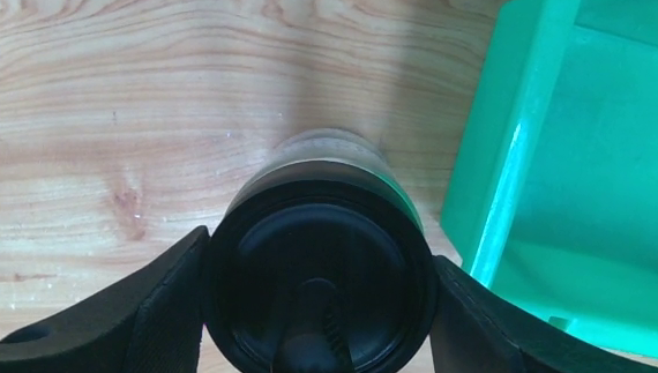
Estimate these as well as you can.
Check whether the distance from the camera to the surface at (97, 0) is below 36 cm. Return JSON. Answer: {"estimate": true}
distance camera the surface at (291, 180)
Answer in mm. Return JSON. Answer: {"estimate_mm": 121}
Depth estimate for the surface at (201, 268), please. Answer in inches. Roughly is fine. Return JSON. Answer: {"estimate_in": 5}
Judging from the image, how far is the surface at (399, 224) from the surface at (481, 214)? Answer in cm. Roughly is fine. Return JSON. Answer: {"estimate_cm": 4}
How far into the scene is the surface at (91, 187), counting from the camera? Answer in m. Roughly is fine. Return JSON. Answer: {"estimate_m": 0.23}
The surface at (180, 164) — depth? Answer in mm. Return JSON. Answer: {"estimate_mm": 231}
